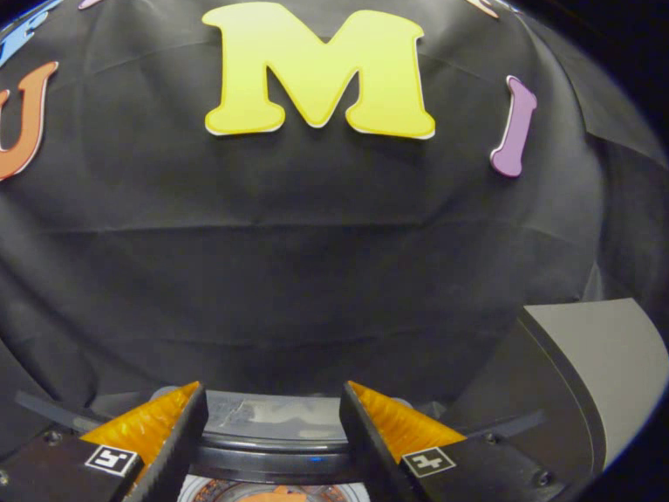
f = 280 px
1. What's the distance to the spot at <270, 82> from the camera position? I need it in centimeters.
That's 35 centimeters.
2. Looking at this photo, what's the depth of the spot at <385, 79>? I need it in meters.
0.37 meters or so.
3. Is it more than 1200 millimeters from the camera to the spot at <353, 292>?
No.
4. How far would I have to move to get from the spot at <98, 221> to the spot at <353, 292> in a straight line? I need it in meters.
That's roughly 0.53 meters.
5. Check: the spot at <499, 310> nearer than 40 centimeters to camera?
No.
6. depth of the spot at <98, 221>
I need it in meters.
About 0.38 meters from the camera.
